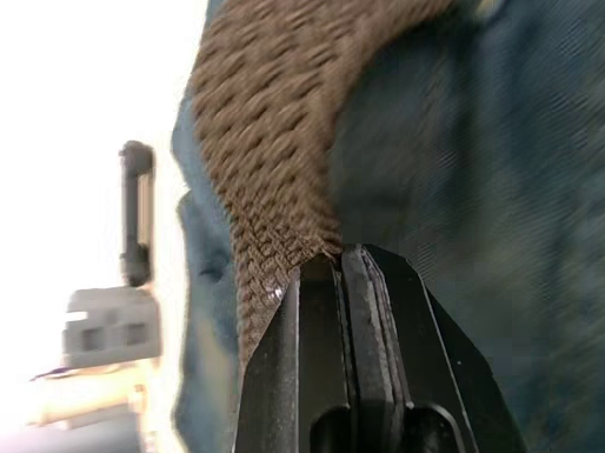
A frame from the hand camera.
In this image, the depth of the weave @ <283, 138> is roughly 9.3cm.
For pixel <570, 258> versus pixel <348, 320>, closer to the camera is pixel <348, 320>.
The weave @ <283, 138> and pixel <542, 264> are 6.4cm apart.
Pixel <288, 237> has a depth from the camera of 9.8cm.
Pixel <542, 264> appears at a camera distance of 10.0cm.
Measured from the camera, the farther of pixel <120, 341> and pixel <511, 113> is pixel <120, 341>.
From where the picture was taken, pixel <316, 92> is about 9.1cm away.
